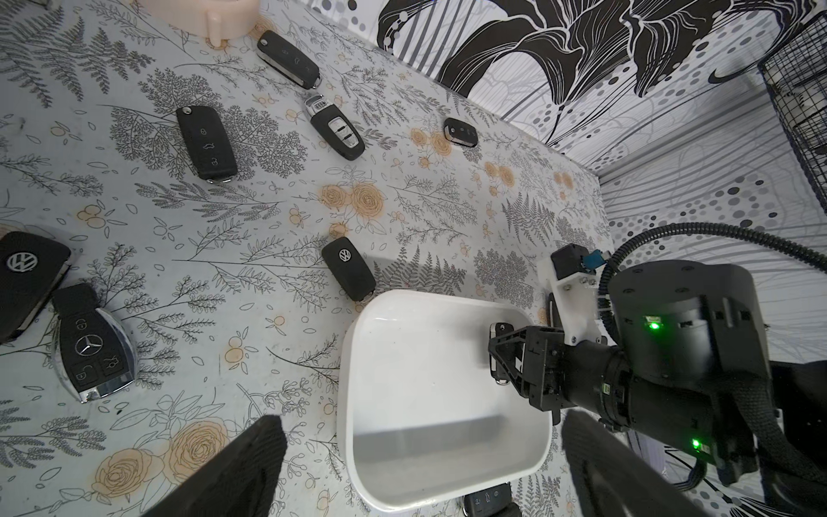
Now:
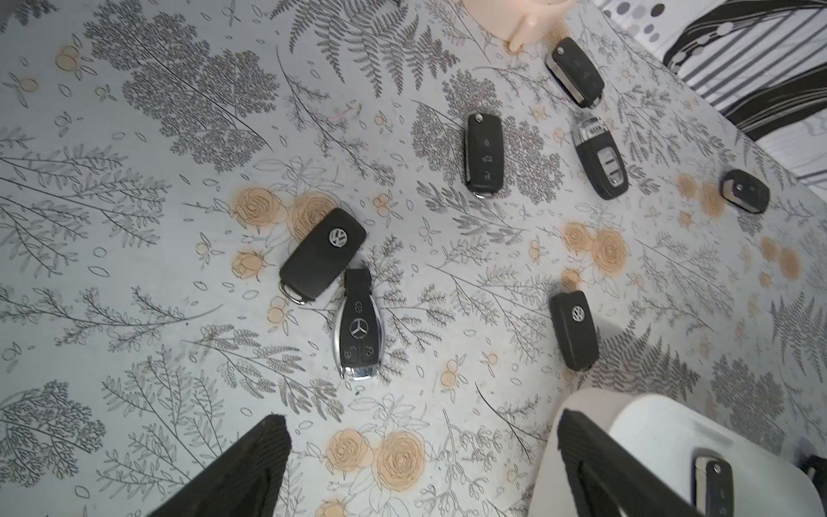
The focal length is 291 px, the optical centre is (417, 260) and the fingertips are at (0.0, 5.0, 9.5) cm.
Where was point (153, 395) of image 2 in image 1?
out of view
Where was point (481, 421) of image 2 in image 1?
[283, 377]
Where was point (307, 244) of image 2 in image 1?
out of view
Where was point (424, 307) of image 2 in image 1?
[183, 301]
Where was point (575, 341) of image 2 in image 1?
[348, 278]
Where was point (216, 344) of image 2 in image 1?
out of view
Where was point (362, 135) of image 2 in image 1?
[36, 149]
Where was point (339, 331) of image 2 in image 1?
[61, 357]
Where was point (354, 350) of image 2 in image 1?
[89, 368]
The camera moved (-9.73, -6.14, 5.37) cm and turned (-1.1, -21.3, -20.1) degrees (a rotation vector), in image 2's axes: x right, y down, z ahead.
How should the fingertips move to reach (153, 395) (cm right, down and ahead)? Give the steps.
Same point in image 1: out of view, so can't triangulate
Depth ≈ 18.4 cm
Right of the camera ≈ -16.8 cm
Down from the camera ≈ 8.0 cm
Offset = (right, down, depth) - fingertips = (-16.8, 8.0, 18.4) - (0.0, 5.0, 9.5) = (-16.8, 3.0, 8.9) cm
Would the fingertips close on that exact spot? no
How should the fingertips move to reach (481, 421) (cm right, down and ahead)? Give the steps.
Same point in image 1: (283, 377)
Lens distortion: small
Corrected for the turn = (283, 377) rotated by (1.1, 21.3, 20.1) degrees = (372, 329)
Parallax in x = 372 - 481 = -109 px
Pixels from centre = 372 - 417 = -45 px
Depth = (focal length × move right - pixels from centre × move ahead) / parallax = (291 × (-9.73) - (-45) × 5.37) / (-109) = (-2831.43 - (-241.65)) / (-109) = -2589.78 / (-109) = 23.8 cm
Right of the camera ≈ 5.2 cm
Down from the camera ≈ 12.3 cm
Offset = (right, down, depth) - fingertips = (5.2, 12.3, 23.8) - (0.0, 5.0, 9.5) = (5.2, 7.3, 14.3) cm
Would the fingertips close on that exact spot? no
